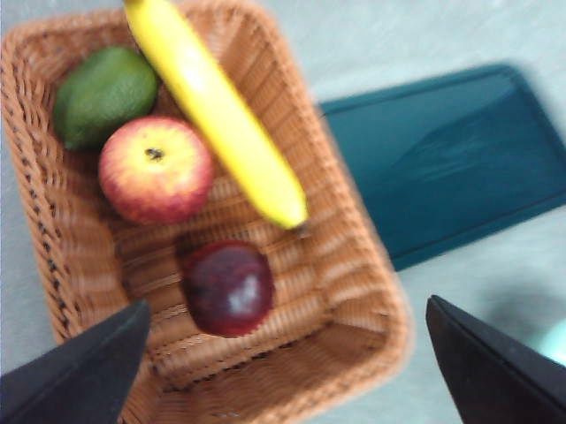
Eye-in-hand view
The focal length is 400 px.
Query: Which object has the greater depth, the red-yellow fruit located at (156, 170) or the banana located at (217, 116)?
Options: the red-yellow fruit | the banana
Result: the banana
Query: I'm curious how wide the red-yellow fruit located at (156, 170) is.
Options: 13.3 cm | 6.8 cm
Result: 6.8 cm
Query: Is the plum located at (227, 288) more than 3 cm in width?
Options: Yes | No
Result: Yes
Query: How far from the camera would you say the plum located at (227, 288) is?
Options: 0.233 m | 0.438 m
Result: 0.233 m
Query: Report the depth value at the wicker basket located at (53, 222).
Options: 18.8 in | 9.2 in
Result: 9.2 in
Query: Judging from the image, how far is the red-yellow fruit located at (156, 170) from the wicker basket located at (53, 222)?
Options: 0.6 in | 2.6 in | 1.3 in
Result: 2.6 in
